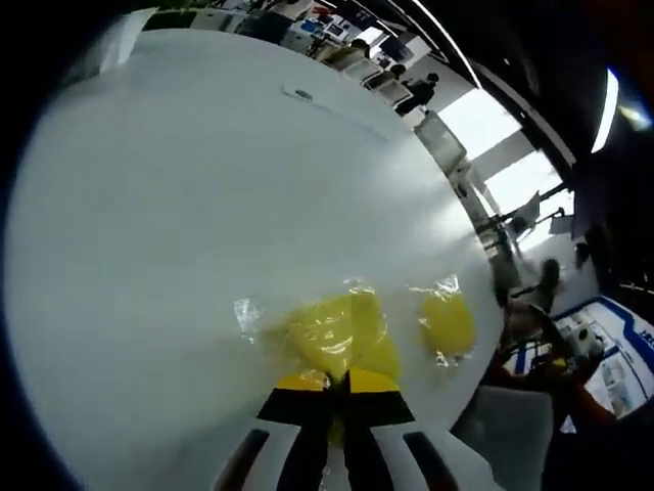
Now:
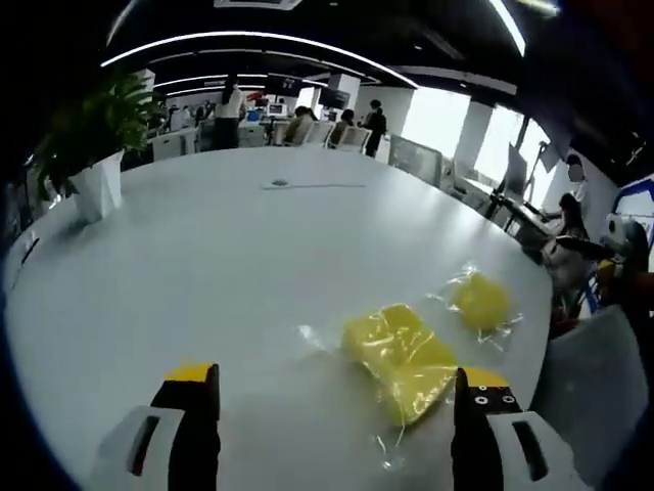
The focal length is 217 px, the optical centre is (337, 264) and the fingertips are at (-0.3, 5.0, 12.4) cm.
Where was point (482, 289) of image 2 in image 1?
[456, 313]
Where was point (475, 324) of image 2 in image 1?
[436, 345]
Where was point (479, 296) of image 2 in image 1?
[451, 318]
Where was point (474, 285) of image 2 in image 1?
[450, 306]
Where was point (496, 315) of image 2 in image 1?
[456, 344]
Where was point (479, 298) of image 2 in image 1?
[450, 320]
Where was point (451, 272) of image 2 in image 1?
[430, 277]
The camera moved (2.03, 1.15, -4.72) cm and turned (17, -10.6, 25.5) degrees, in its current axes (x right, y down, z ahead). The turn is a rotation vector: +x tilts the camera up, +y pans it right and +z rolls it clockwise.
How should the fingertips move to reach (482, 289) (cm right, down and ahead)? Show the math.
Same point in image 1: (456, 313)
Lens distortion: too large to triangulate
Depth by eye ≈ 22.1 cm
Right of the camera ≈ 17.8 cm
Down from the camera ≈ 3.1 cm
Offset = (right, down, depth) - fingertips = (17.8, 3.1, 22.1) - (-0.3, 5.0, 12.4) = (18.1, -1.9, 9.7) cm
Between the fingers? no
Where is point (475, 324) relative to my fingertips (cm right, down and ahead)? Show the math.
Same point in image 1: (436, 345)
Lens distortion: too large to triangulate
Depth by eye ≈ 21.8 cm
Right of the camera ≈ 16.8 cm
Down from the camera ≈ 7.4 cm
Offset = (right, down, depth) - fingertips = (16.8, 7.4, 21.8) - (-0.3, 5.0, 12.4) = (17.1, 2.4, 9.4) cm
Between the fingers? no
